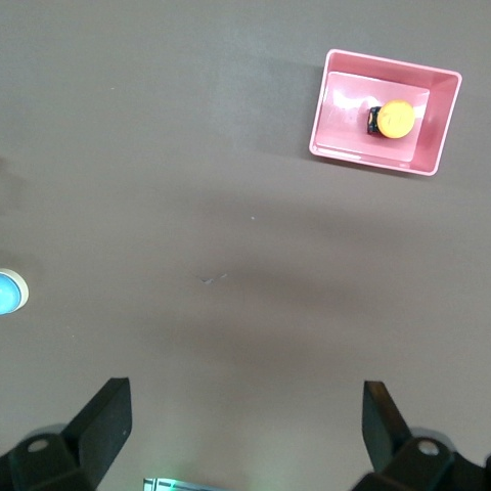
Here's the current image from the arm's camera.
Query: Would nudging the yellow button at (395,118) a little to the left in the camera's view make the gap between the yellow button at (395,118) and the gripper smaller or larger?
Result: smaller
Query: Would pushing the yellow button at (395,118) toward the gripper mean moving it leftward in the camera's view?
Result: yes
